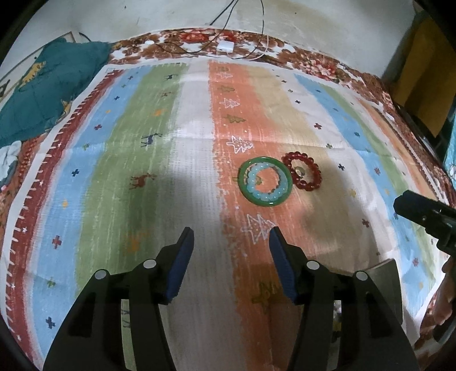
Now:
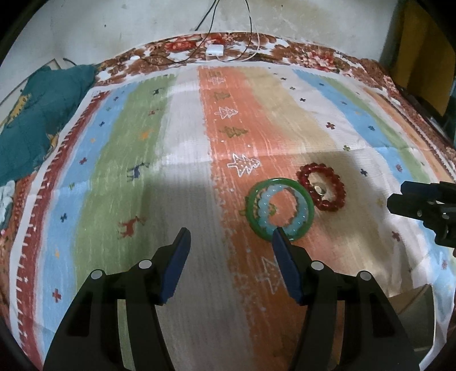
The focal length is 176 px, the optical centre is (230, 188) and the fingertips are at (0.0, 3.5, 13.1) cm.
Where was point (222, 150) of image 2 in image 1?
[224, 131]
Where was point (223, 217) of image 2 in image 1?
[219, 180]
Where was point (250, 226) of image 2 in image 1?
[240, 189]
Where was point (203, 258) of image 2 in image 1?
[200, 208]
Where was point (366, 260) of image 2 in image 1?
[335, 235]
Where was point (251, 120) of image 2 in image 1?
[250, 112]
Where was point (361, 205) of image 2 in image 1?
[334, 191]
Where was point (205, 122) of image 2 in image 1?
[211, 108]
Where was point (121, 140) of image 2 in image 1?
[136, 114]
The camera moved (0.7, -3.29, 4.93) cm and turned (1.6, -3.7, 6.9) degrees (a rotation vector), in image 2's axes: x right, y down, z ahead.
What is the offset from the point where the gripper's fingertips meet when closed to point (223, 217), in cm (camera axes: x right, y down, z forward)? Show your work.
Same point in image 1: (219, 180)
Lens distortion: small
Without the rotation = (219, 180) rotated by (-1.6, 3.7, -6.9) degrees = (230, 186)
Parallax in y = 186 - 217 = -31 px
Pixels from centre = 186 - 188 = -2 px
Depth = (focal length * move down - pixels from centre * move ahead) / parallax = (176 * (-3.29) - (-2) * 4.93) / (-31) = (-579.04 - (-9.86)) / (-31) = -569.18 / (-31) = 18.4 cm
Right of the camera = (x - centre x) * depth / focal length = (223 - 230) * 18.4 / 176 = -0.7 cm
Down from the camera = (y - centre y) * depth / focal length = (217 - 188) * 18.4 / 176 = 3.0 cm
From the fingertips = (right, down, depth) - fingertips = (-0.7, 3.0, 18.4) - (0.0, 3.5, 13.1) = (-0.7, -0.5, 5.3) cm
Is that point where the fingertips would close? no
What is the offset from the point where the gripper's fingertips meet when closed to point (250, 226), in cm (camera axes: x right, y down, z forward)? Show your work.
Same point in image 1: (240, 189)
Lens distortion: small
Without the rotation = (240, 189) rotated by (-1.6, 3.7, -6.9) degrees = (252, 192)
Parallax in y = 192 - 226 = -34 px
Pixels from centre = 192 - 188 = 4 px
Depth = (focal length * move down - pixels from centre * move ahead) / parallax = (176 * (-3.29) - 4 * 4.93) / (-34) = (-579.04 - 19.72) / (-34) = -598.76 / (-34) = 17.6 cm
Right of the camera = (x - centre x) * depth / focal length = (250 - 230) * 17.6 / 176 = 2.0 cm
Down from the camera = (y - centre y) * depth / focal length = (226 - 188) * 17.6 / 176 = 3.8 cm
From the fingertips = (right, down, depth) - fingertips = (2.0, 3.8, 17.6) - (0.0, 3.5, 13.1) = (2.0, 0.3, 4.5) cm
Is that point where the fingertips would close? no
